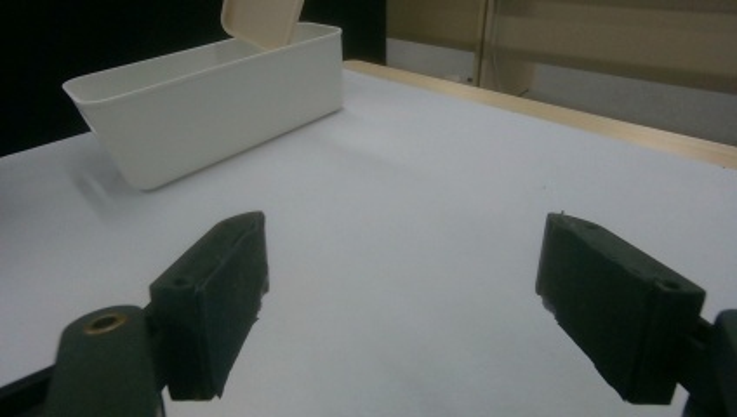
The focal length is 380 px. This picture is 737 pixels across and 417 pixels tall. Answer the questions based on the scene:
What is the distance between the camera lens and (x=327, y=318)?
0.23m

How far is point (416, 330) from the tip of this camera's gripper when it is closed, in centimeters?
12.5

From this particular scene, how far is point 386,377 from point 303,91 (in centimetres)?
32.1

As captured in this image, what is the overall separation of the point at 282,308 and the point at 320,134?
0.24 meters

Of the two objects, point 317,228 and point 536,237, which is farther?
point 317,228

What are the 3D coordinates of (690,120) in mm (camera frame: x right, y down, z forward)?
(1375, -373, 1597)

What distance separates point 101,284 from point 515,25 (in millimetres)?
1567

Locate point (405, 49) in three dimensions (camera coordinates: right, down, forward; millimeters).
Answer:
(183, -767, 1821)

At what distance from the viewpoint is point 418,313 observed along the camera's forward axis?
22.7 centimetres

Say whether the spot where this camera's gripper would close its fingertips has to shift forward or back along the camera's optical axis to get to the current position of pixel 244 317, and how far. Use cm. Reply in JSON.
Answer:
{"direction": "back", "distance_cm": 3.1}

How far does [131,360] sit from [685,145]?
0.50m

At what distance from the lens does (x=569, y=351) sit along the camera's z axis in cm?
19.9

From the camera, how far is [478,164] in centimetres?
35.4

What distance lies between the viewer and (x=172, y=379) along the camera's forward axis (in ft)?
0.22

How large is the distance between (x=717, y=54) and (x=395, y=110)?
125.1 cm

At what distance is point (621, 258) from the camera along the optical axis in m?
0.07

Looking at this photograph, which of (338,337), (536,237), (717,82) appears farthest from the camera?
(717,82)

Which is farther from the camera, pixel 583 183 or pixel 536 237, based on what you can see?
pixel 583 183

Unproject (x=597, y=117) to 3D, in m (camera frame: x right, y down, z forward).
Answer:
(0.280, -0.111, 0.459)

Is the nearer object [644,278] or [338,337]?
[644,278]

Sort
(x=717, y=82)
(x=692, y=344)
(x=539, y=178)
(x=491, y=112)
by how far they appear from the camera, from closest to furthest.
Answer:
(x=692, y=344) → (x=539, y=178) → (x=491, y=112) → (x=717, y=82)

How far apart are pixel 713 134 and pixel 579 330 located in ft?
6.76

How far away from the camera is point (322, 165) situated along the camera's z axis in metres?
0.37

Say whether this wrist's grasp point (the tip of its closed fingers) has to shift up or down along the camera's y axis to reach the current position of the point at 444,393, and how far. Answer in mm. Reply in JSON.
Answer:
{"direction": "down", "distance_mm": 86}

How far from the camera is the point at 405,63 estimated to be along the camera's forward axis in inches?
74.25

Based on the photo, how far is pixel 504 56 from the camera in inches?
59.89

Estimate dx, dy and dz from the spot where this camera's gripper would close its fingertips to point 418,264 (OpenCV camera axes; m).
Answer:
(0.025, 0.032, 0.147)
